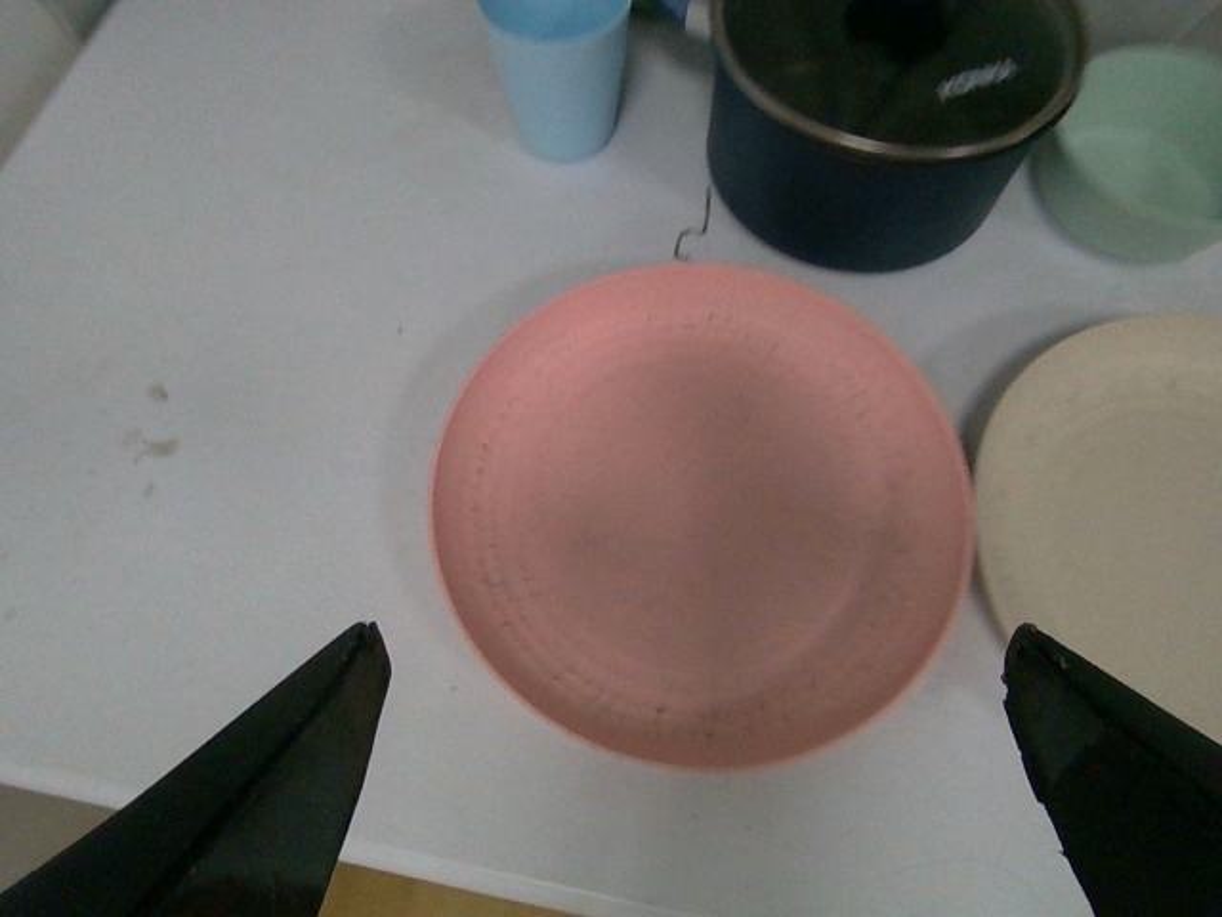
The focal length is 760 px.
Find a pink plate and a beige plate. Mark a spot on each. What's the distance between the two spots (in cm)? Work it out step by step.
Pink plate: at (701, 491), depth ~ 37.1 cm
Beige plate: at (1100, 453), depth ~ 37.5 cm
Offset in the image plane ~ 20.0 cm
Depth offset = 37.5 - 37.1 = 0.4 cm
Distance = sqrt(offset in the image plane**2 + depth offset**2) = sqrt(20.0**2 + 0.4**2) = 20.0 cm
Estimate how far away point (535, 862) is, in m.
0.292
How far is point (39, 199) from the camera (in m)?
0.483
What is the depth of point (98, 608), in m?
0.345
